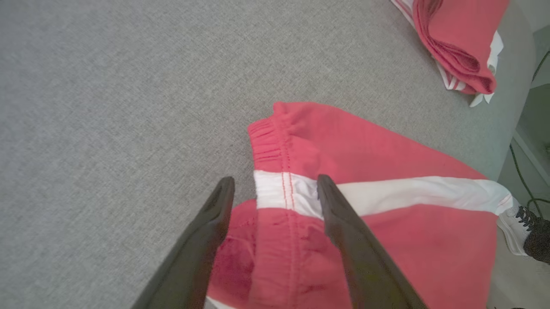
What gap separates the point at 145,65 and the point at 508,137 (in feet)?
1.369

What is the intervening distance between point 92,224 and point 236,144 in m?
0.097

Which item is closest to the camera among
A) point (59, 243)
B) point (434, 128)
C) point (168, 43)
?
point (59, 243)

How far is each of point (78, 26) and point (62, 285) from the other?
0.537 feet

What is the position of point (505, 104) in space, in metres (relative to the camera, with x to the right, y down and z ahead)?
(0.308, -0.080, 0.262)

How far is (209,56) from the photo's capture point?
147 mm

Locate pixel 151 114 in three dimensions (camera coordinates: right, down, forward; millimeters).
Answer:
(-79, -32, 133)

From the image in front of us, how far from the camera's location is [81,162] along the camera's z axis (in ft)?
0.398

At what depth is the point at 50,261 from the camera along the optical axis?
0.111 m

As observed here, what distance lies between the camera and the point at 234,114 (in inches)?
5.73

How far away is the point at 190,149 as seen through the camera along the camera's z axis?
136mm

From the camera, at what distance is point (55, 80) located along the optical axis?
12.4 cm

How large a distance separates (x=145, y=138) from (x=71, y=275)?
8.9 cm

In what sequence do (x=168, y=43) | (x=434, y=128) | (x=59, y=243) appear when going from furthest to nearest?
1. (x=434, y=128)
2. (x=168, y=43)
3. (x=59, y=243)

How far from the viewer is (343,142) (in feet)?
0.491

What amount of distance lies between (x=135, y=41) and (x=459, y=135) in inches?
12.07

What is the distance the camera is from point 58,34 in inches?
5.10

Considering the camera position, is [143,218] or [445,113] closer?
[143,218]

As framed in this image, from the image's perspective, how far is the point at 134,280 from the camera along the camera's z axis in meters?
0.121

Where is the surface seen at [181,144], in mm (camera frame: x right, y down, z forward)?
(-61, -12, 135)

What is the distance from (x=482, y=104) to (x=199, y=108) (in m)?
0.315

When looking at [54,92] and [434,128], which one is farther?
[434,128]

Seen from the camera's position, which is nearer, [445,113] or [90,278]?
[90,278]
